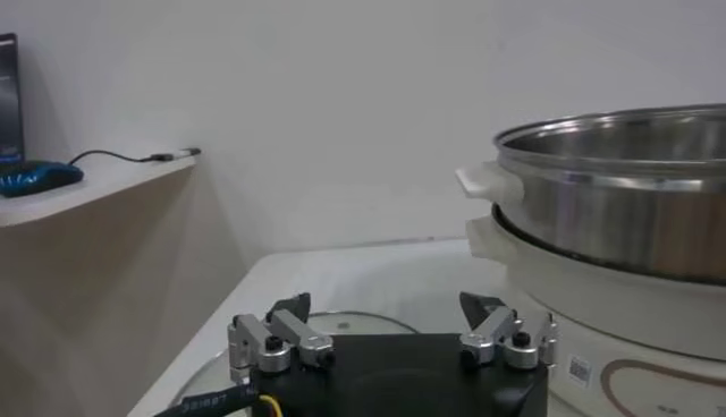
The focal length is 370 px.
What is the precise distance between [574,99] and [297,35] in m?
0.464

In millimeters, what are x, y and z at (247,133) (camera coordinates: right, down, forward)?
(-214, -142, 670)

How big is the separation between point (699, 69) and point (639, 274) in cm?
55.5

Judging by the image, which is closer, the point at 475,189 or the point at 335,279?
the point at 475,189

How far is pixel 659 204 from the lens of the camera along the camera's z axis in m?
0.213

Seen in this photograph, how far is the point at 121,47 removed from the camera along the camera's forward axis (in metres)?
0.643

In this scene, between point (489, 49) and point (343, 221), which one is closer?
point (489, 49)

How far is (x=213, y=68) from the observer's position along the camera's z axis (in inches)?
25.17

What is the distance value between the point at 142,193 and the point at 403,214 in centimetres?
50.9

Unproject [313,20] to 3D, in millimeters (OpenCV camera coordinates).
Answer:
(-86, -310, 601)

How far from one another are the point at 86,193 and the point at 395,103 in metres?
0.463

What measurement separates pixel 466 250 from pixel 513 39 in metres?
0.348

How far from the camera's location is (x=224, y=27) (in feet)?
2.025

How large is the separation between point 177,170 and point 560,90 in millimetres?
690

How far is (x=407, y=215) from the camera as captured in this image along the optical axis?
2.271ft

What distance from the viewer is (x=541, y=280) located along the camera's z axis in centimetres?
28.8

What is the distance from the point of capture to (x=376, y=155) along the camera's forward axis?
0.661 meters

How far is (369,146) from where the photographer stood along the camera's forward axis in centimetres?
65.7

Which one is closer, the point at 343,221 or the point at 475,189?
the point at 475,189

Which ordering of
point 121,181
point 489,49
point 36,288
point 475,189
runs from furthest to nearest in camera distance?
point 36,288
point 489,49
point 121,181
point 475,189

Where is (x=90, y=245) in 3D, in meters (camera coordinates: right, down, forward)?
(-0.579, 0.070, 0.772)

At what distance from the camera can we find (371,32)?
1.963ft

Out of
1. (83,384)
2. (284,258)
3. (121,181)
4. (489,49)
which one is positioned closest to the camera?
(121,181)
